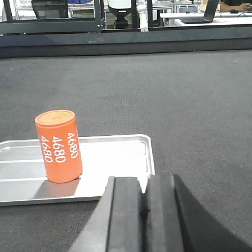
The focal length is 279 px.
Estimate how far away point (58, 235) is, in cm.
27.4
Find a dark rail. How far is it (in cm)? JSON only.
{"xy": [129, 45], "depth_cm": 101.8}
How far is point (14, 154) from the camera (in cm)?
41.3
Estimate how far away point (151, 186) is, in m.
0.104
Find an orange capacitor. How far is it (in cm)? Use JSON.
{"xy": [59, 146], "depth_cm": 32.5}
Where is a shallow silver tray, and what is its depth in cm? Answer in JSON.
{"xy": [5, 172], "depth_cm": 37.2}
